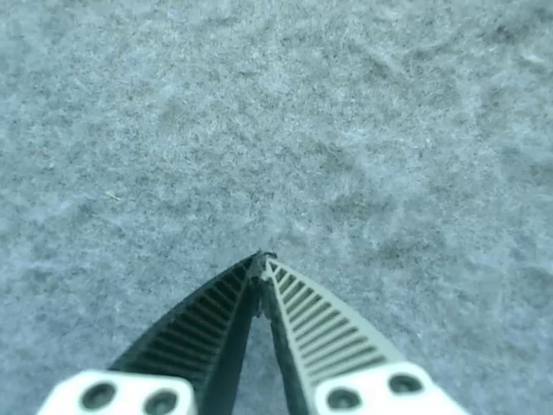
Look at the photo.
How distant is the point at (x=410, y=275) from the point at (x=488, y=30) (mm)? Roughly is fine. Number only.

103

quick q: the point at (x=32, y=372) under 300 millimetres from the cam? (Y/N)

Y

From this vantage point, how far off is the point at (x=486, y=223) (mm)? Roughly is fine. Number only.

143

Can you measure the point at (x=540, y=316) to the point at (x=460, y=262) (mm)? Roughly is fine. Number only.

33

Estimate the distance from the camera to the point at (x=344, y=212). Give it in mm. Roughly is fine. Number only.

144

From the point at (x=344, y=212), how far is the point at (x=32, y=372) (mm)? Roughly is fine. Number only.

123

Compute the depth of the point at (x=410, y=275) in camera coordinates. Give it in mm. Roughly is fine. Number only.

140

